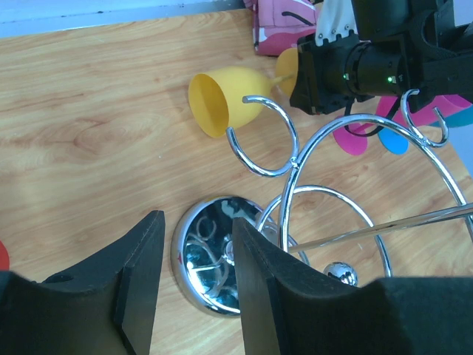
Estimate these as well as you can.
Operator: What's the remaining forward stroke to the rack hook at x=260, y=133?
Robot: About 27.7 centimetres.
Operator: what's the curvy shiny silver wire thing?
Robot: a metal rack with hooks
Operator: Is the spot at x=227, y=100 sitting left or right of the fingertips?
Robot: Right, judging by the image.
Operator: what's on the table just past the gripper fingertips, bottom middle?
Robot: It's a round, shiny metal bowl or dish.
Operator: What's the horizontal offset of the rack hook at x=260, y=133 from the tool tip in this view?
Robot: It comes to 8.7 centimetres right.
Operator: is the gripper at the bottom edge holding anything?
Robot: no, its jaws are open and empty
